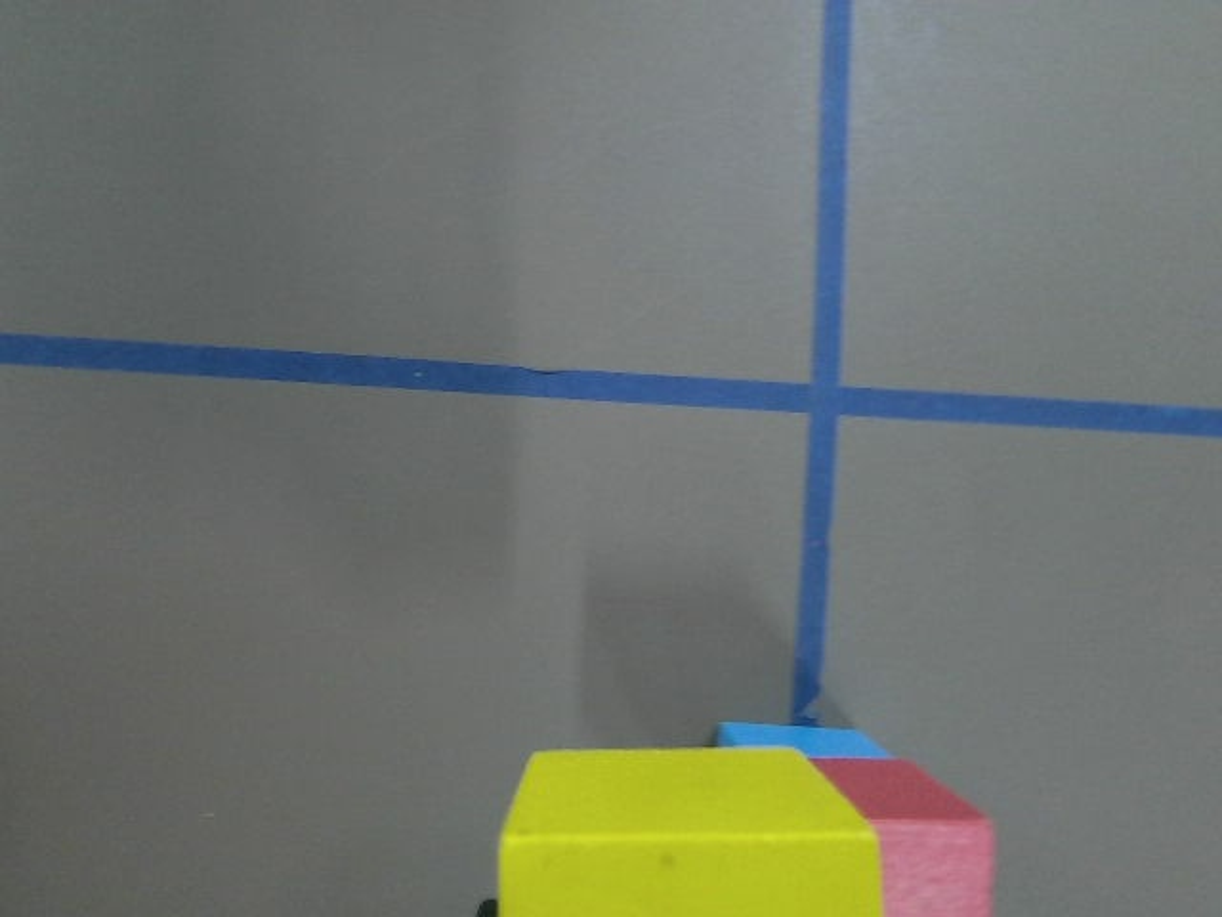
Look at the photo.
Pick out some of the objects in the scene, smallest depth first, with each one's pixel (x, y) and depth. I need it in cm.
- red block: [936, 849]; 20.2 cm
- blue block: [810, 742]; 28.5 cm

